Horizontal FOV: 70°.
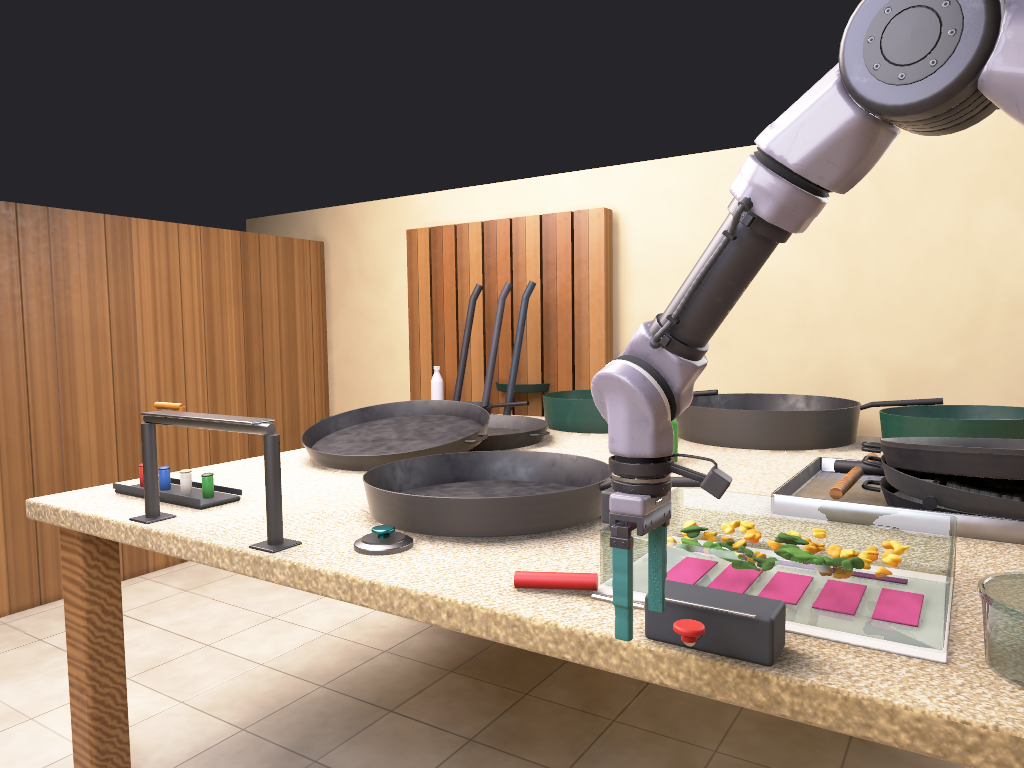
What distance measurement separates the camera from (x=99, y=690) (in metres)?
1.811

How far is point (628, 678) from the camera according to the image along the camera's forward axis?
2.392 metres

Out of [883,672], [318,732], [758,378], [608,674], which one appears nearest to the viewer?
[883,672]

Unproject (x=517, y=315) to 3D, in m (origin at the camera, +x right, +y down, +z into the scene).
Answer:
(0.027, -0.338, 3.583)

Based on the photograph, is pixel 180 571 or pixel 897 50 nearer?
pixel 897 50

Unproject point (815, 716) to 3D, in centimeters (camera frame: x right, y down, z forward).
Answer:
(33.8, 37.0, 80.8)

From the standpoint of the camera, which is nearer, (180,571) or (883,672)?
(883,672)

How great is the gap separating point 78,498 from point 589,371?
7.132ft

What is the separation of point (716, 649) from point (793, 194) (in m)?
0.550

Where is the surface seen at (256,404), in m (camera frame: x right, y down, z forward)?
(-1.413, 0.113, 4.017)

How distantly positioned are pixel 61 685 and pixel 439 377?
2.023 m

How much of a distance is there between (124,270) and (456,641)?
228.2cm

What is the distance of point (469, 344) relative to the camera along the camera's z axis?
3752 mm

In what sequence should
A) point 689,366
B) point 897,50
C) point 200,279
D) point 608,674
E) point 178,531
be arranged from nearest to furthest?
1. point 897,50
2. point 689,366
3. point 178,531
4. point 608,674
5. point 200,279

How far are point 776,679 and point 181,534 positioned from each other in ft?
3.765

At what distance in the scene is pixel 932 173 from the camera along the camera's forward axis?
267.6cm

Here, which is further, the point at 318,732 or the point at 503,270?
the point at 503,270

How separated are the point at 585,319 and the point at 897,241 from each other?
4.285 feet

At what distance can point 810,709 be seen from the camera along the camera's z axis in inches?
31.90

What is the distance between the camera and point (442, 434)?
236.8 cm

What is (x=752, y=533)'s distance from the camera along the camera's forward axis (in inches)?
45.81

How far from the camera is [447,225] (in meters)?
3.776

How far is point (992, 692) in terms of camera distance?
785 millimetres
